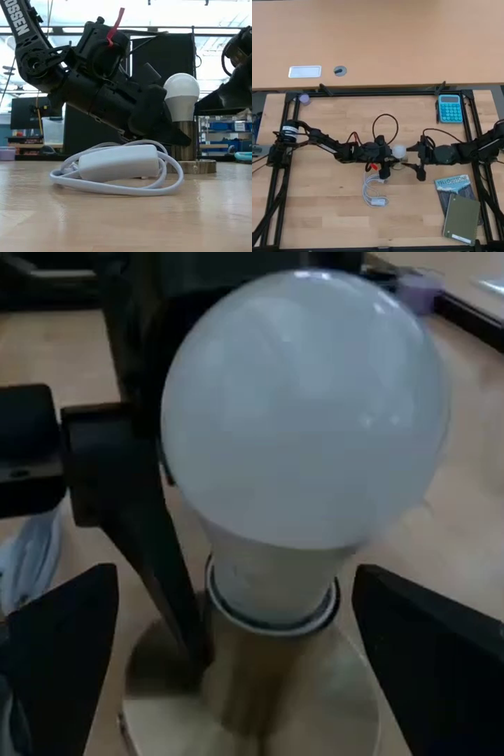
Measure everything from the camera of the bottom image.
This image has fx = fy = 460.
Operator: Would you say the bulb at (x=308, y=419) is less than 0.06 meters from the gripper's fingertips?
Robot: Yes
